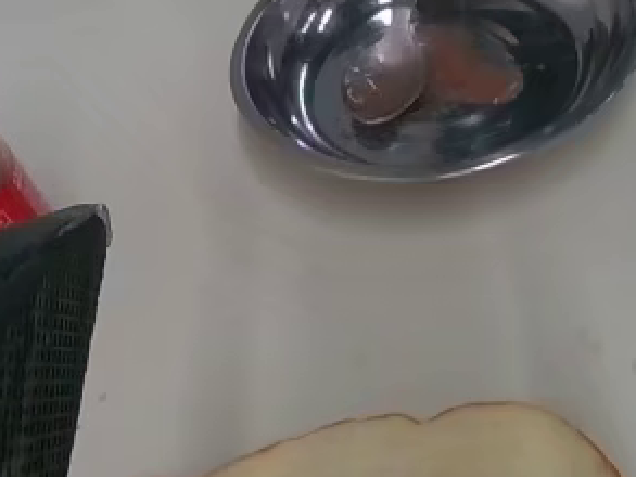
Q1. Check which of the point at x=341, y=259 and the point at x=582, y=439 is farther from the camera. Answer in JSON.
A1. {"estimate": "point at x=341, y=259"}

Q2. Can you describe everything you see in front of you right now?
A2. I see a shiny metal bowl at the top of a pale, whitish surface, with a spoon and something reddish-orange inside it. At the bottom is a pale tan object with a thin brown edge. On the left are a dark, textured object and a bit of something bright red.

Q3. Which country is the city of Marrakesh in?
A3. Marrakesh is in Morocco.

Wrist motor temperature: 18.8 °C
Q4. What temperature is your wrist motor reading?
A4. 18.8 °C

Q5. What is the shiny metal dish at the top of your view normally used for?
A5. Holding food or liquids

